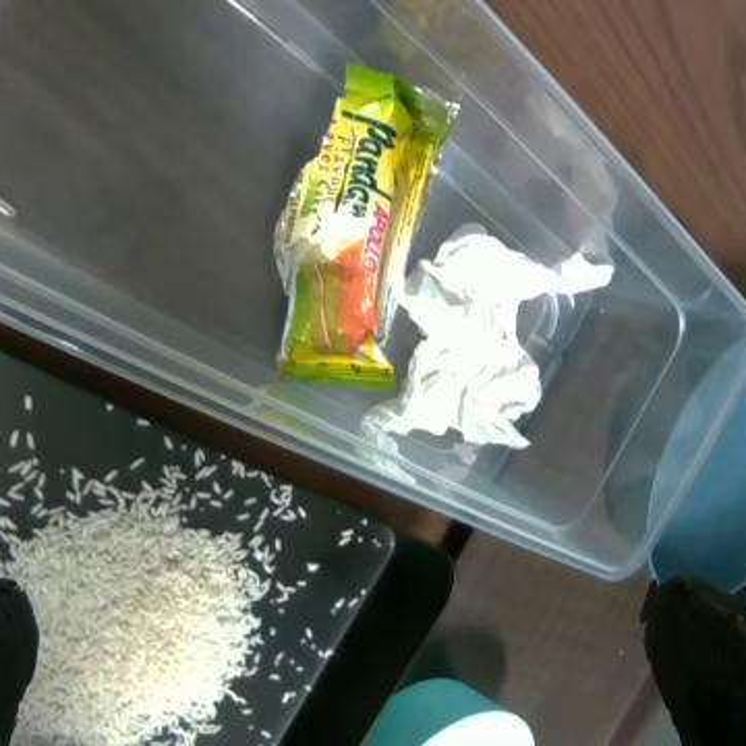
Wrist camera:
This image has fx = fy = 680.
Along the gripper's own axes, the snack wrapper is offset from the fingertips by 1 centimetre right, 1 centimetre up and 18 centimetres forward.
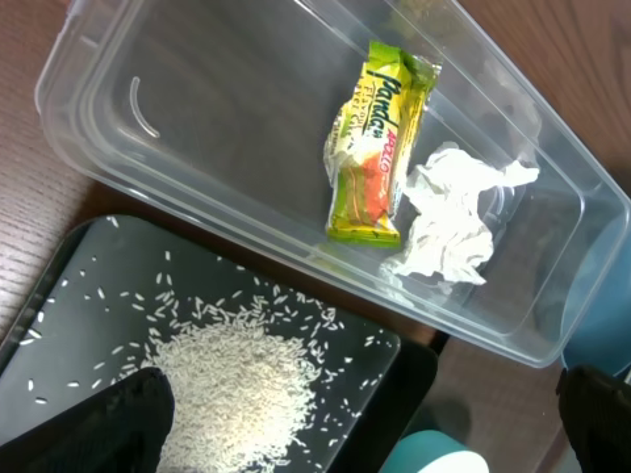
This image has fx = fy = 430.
Along the gripper's own axes, the snack wrapper is offset from the fingertips by 1 centimetre right, 1 centimetre up and 18 centimetres forward.
